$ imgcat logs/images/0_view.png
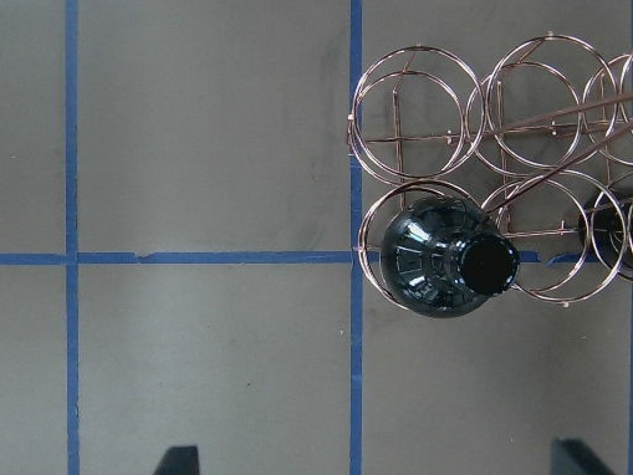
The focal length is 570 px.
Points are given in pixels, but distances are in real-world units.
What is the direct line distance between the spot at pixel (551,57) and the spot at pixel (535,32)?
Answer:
Approx. 2.5 centimetres.
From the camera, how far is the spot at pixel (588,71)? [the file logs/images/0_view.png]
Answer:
Approx. 47.9 centimetres.
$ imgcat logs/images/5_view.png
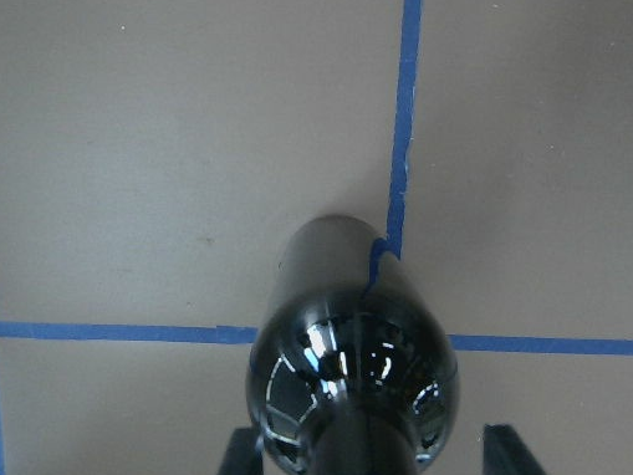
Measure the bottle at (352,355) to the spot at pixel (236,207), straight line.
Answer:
Approx. 17.1 centimetres.
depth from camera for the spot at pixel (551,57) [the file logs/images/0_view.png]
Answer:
Approx. 48.0 centimetres.
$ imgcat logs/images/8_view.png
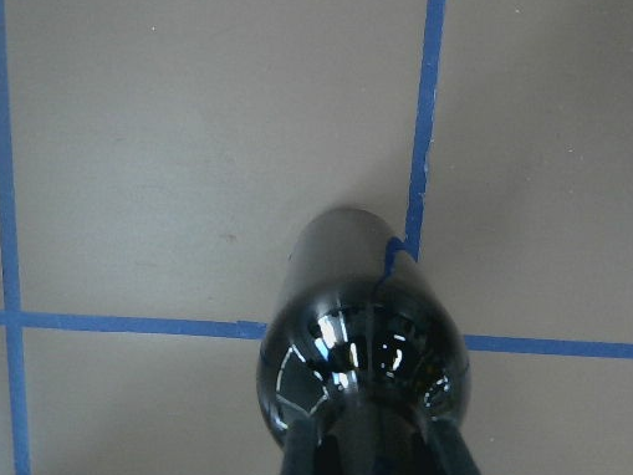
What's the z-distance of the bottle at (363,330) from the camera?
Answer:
Approx. 18.7 centimetres.
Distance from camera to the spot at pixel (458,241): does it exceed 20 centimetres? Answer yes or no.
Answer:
Yes.
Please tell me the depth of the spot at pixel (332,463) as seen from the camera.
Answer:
Approx. 14.1 centimetres.
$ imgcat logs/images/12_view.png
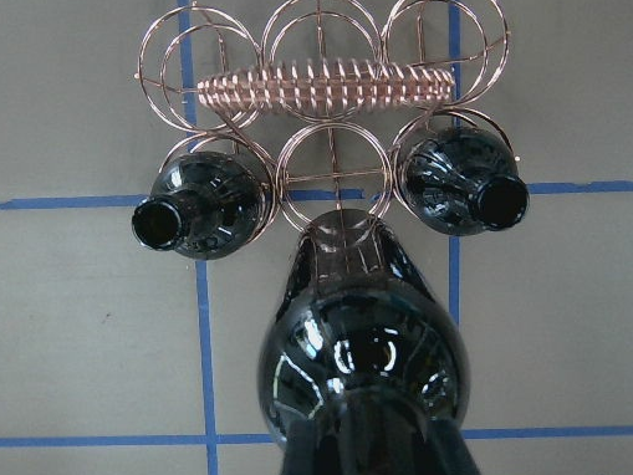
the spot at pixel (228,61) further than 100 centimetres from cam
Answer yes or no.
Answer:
No.
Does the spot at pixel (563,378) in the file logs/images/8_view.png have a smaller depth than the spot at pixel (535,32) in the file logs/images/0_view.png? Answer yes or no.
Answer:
Yes.
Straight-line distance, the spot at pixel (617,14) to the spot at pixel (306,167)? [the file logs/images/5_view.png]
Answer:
Approx. 19.0 centimetres.
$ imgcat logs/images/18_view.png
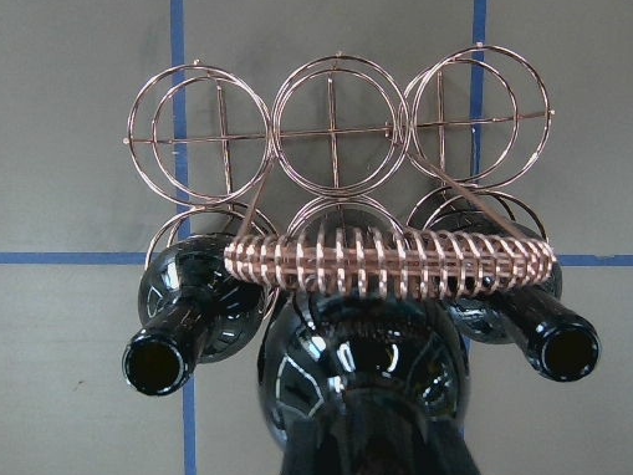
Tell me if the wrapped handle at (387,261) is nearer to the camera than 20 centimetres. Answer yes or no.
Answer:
Yes.
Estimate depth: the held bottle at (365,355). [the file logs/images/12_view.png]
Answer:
Approx. 17.9 centimetres.
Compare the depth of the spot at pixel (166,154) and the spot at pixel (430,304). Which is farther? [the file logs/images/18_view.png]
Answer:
The spot at pixel (166,154).
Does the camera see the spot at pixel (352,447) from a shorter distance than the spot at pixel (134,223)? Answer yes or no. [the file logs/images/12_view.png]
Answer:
Yes.
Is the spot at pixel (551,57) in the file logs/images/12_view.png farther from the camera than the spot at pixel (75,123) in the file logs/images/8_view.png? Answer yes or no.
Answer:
Yes.
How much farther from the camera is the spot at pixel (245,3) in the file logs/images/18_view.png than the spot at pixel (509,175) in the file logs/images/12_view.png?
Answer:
17.6 centimetres.
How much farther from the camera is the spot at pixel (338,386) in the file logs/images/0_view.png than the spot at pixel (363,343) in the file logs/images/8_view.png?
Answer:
30.8 centimetres.
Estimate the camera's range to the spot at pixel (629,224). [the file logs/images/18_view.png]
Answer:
Approx. 47.7 centimetres.
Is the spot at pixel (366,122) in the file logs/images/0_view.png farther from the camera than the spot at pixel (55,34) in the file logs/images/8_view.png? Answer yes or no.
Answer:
Yes.
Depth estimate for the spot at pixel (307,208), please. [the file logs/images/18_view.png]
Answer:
Approx. 46.8 centimetres.
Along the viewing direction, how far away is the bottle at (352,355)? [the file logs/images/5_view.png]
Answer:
Approx. 17.9 centimetres.
